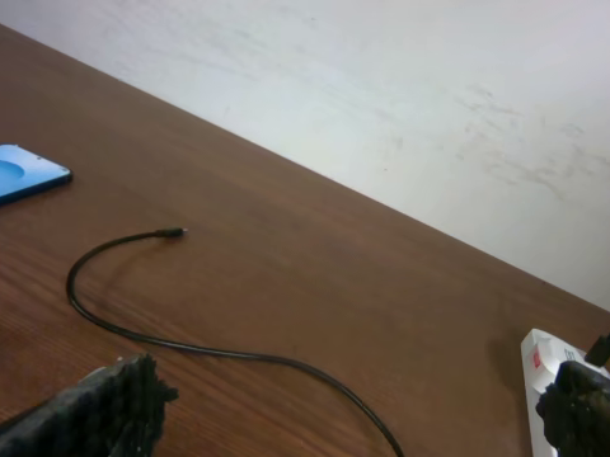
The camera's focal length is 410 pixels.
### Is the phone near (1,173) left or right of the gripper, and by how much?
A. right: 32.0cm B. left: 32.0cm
B. left: 32.0cm

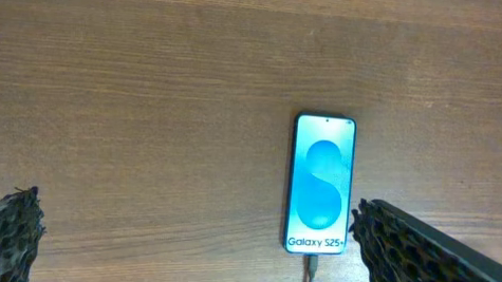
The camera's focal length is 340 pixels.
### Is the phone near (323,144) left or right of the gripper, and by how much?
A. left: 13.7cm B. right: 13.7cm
B. right: 13.7cm

